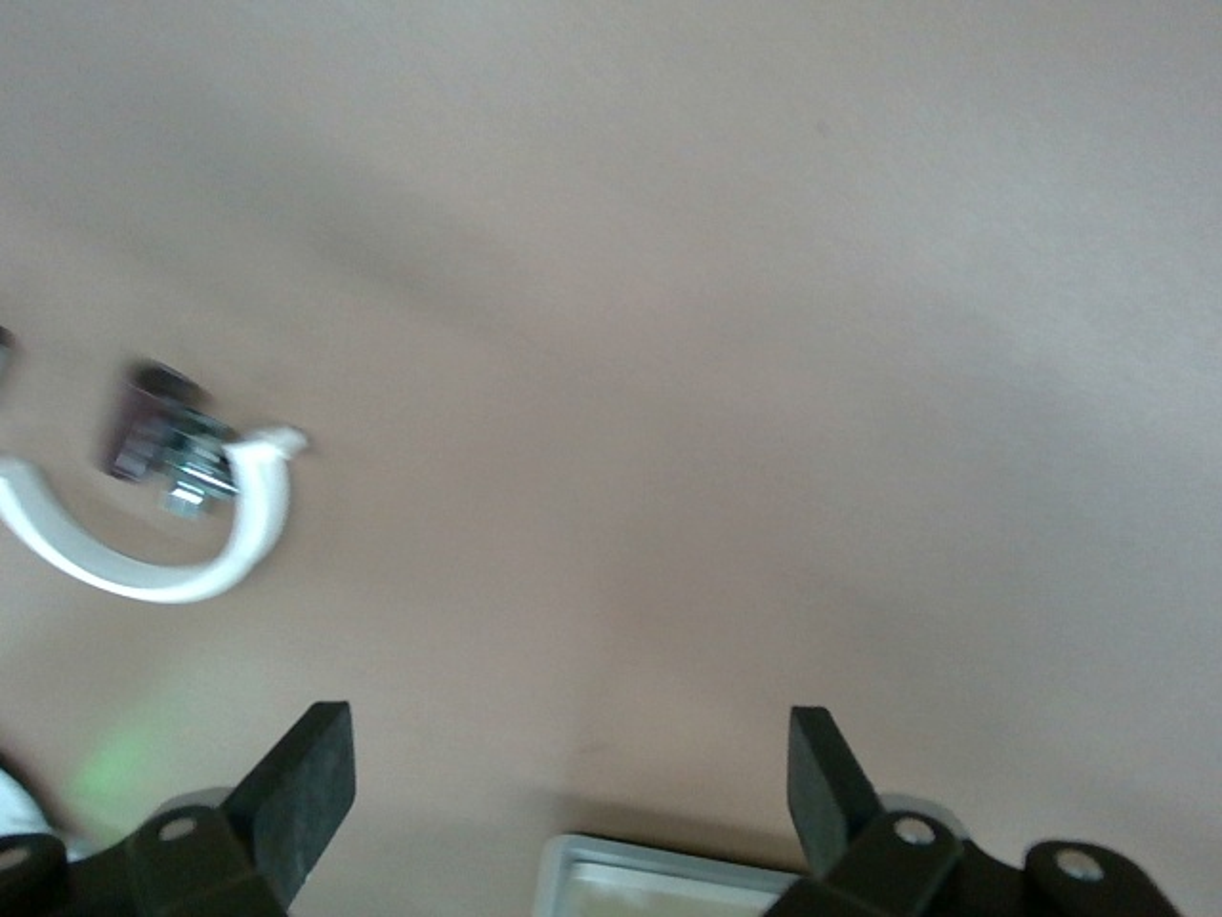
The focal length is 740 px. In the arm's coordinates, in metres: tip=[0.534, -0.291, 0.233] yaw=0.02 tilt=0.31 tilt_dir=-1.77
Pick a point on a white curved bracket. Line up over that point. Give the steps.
White curved bracket: pixel (31, 511)
Where the gripper would land: (628, 411)
Offset right in the picture ≈ -0.344 m
Offset up in the picture ≈ -0.058 m
Picture right, in the arm's axes = (cos(yaw), sin(yaw)) = (cos(0.02), sin(0.02)) = (1.000, 0.020)
Picture up, in the arm's axes = (-sin(yaw), cos(yaw)) = (-0.020, 1.000)
Move = offset right × picture right + offset up × picture up = -0.344 × (1.000, 0.020) + (-0.058) × (-0.020, 1.000) = (-0.343, -0.065) m
Goal = tip + move = (0.534, -0.291) + (-0.343, -0.065) = (0.191, -0.356) m
Distance to move = √((-0.343)² + (-0.065)²) = 0.349 m
Already lined up (within 0.02 m)? 0.349 ≥ 0.02, so no
